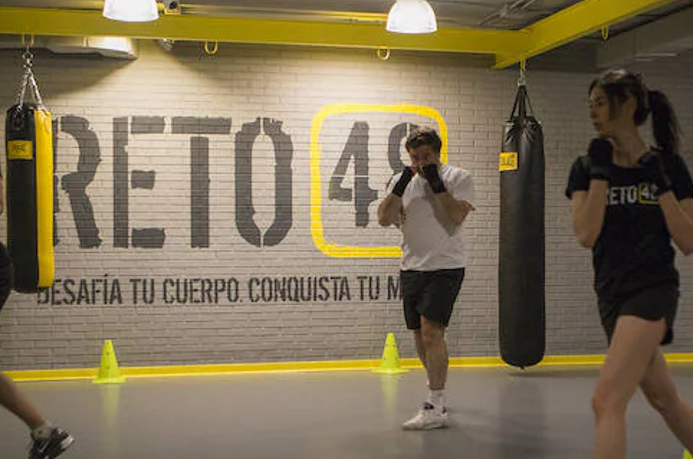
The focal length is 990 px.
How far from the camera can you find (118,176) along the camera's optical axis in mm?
9043

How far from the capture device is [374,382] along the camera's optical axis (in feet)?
27.1

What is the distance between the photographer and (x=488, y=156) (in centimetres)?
960

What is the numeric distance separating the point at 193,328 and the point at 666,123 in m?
6.22

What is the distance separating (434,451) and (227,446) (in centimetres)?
118

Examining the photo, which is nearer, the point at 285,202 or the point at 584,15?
the point at 584,15

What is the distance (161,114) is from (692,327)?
5.51 m

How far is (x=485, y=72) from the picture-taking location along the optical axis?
965 cm

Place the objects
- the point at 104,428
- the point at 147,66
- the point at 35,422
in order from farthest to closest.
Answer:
the point at 147,66 → the point at 104,428 → the point at 35,422

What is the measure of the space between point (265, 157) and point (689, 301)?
4.41 metres

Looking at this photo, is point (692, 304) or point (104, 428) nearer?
point (104, 428)

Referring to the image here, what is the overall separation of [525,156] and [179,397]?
3.24 m

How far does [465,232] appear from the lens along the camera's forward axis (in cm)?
945

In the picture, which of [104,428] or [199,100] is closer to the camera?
[104,428]

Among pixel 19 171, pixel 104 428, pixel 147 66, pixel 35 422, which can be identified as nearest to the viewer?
pixel 35 422

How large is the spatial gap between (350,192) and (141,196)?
6.17 ft

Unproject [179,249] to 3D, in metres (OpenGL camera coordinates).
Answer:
(-1.50, -0.19, -9.10)

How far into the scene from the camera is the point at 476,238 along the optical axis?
9466 mm

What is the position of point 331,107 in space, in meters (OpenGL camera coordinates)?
(-0.13, 1.13, -9.38)

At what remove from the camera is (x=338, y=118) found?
30.8ft

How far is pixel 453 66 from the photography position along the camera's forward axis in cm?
959

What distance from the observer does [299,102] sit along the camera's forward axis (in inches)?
367

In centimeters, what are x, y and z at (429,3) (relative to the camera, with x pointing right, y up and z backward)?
(64, 172, -767)
